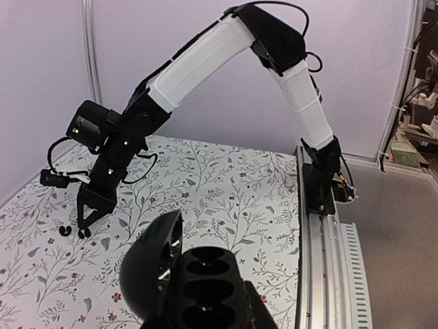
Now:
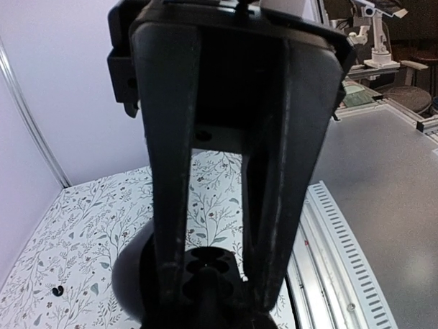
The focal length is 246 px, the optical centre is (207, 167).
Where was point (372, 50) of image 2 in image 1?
[433, 118]
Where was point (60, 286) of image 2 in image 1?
[68, 227]
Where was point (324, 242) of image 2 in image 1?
[340, 282]
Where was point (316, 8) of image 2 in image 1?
[407, 63]
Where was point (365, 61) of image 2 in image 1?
[422, 125]
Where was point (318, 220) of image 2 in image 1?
[341, 259]
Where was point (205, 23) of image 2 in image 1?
moved
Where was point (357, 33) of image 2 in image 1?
[427, 96]
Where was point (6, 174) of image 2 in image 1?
[50, 95]
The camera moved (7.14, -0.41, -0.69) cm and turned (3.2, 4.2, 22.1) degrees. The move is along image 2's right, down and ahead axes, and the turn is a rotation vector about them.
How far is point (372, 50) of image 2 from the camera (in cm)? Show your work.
Same point in image 1: (433, 118)
Lens distortion: too large to triangulate
Depth by eye: about 98.2 cm
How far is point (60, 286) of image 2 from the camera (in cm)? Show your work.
Same point in image 1: (68, 227)
Lens distortion: too large to triangulate
Depth by eye: about 41.8 cm
